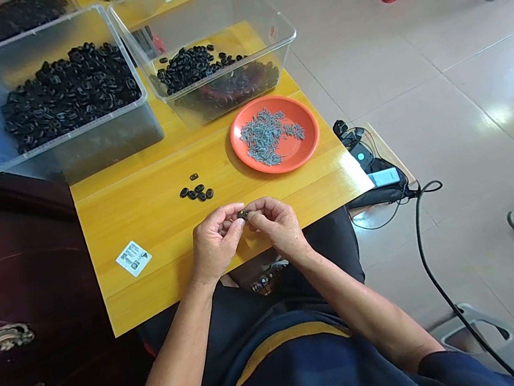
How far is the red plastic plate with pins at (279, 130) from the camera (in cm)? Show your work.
Opposite edges: (229, 136), (319, 136)
True size ≈ 20.6 cm
Apparent size = 319 − 229 = 90 px
Focal length ≈ 220 px
Distance from the camera = focal length × true size / apparent size = 220 × 20.6 / 90 = 50.4 cm
